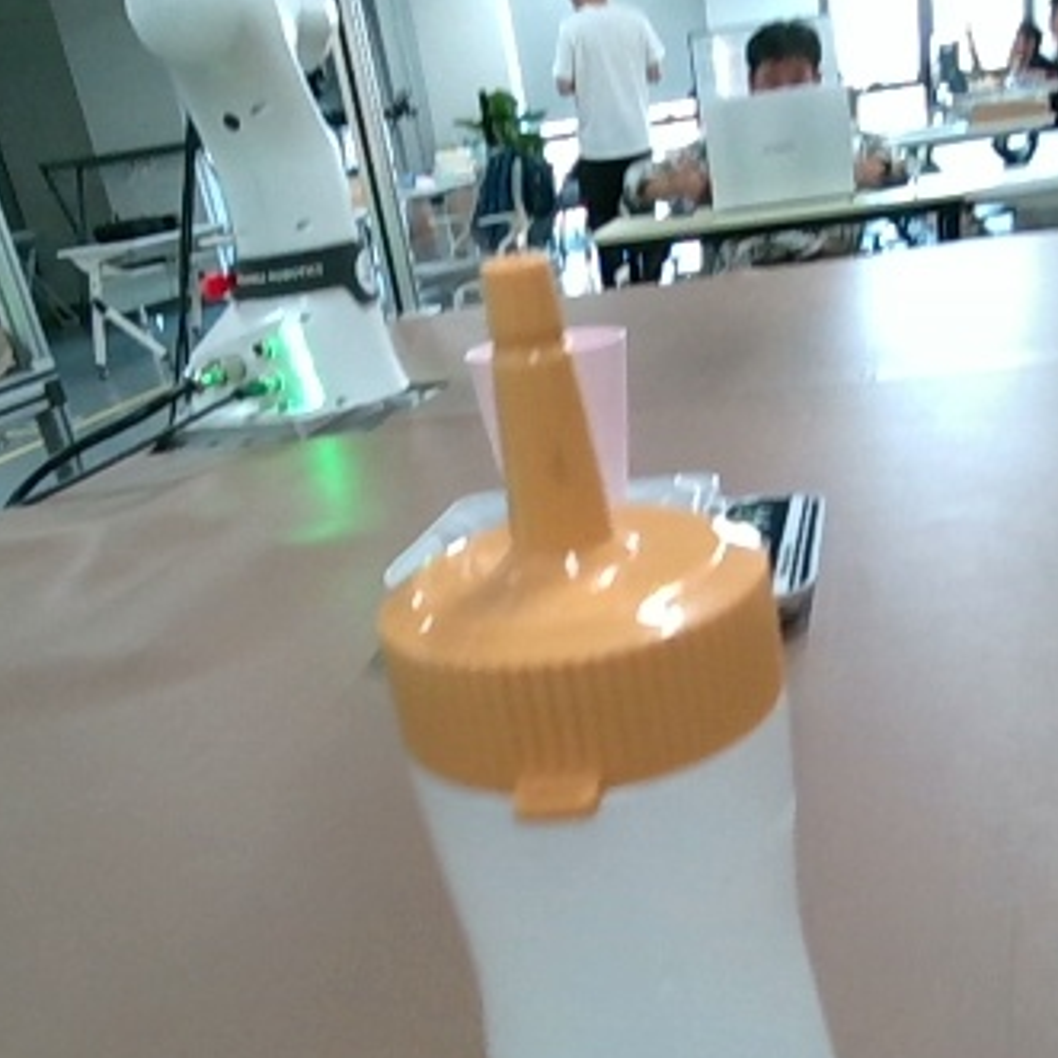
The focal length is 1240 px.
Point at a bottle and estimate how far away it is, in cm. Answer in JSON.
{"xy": [580, 653], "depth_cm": 14.0}
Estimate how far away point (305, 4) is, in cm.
106.0
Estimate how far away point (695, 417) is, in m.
0.945
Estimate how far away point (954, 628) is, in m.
0.520
